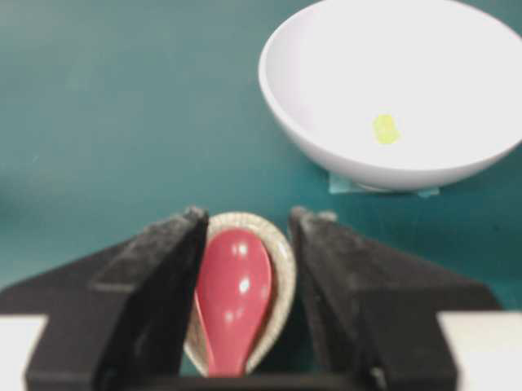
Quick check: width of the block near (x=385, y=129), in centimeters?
1.4 cm wide.
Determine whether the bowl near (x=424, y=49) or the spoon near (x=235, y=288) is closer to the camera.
The spoon is the nearer one.
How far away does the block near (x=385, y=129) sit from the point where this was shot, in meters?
Approximately 0.326 m.
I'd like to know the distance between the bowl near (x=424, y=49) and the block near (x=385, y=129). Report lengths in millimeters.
About 73 mm apart.
